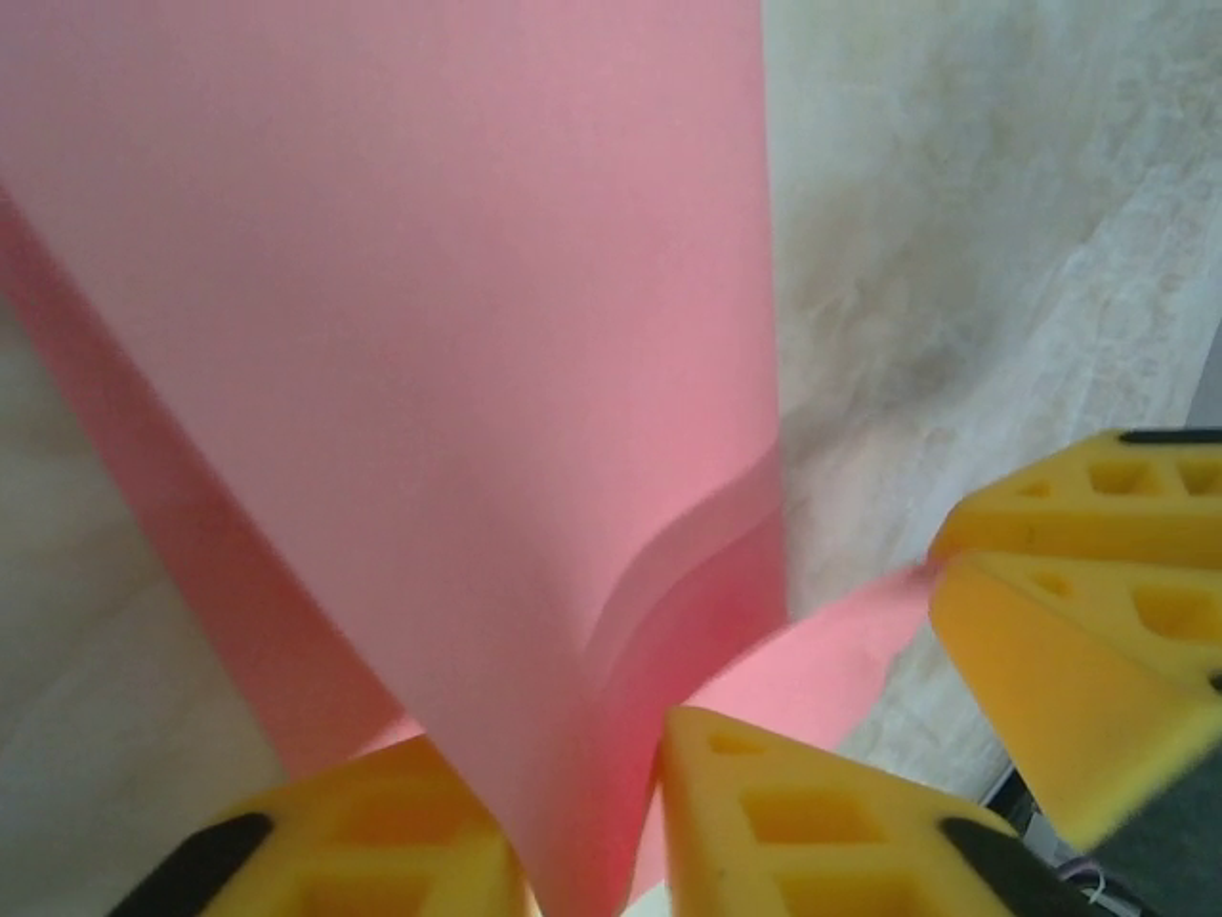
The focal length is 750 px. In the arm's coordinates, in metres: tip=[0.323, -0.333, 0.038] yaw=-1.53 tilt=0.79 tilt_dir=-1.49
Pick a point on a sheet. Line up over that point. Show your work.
Sheet: pixel (421, 344)
Where the gripper would land: (520, 676)
Gap right in the picture ~ -0.009 m
Gap up in the picture ~ 0.047 m
Picture right, in the arm's axes = (cos(yaw), sin(yaw)) = (cos(-1.53), sin(-1.53)) = (0.041, -0.999)
Picture up, in the arm's axes = (-sin(yaw), cos(yaw)) = (0.999, 0.041)
Move = gap right * picture right + gap up * picture up = -0.009 * (0.041, -0.999) + 0.047 * (0.999, 0.041) = (0.047, 0.011) m
Target = tip + move = (0.323, -0.333) + (0.047, 0.011) = (0.370, -0.322) m
Distance to move = sqrt(0.047**2 + 0.011**2) = 0.048 m
Already lined up (within 0.02 m)? 0.048 >= 0.02, so no
